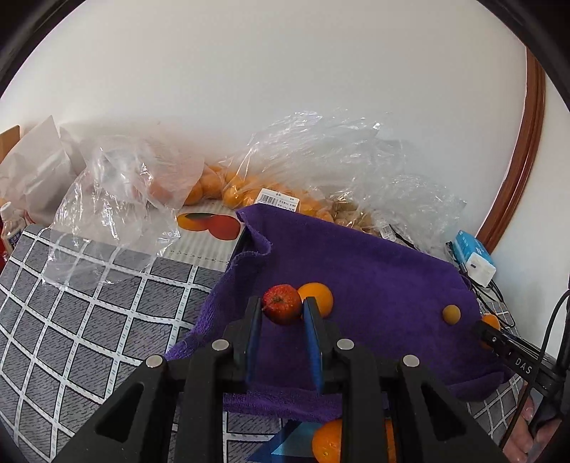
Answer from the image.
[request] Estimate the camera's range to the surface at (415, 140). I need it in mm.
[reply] Approx. 337 mm.
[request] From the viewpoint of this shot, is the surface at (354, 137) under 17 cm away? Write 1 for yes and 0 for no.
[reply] 0
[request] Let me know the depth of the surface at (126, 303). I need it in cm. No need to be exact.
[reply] Approx. 14 cm.
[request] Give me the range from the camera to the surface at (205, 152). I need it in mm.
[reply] Approx. 346 mm.
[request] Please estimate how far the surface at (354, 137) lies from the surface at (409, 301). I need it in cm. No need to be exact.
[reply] Approx. 24 cm.
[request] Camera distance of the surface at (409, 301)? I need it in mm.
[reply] Approx. 234 mm.
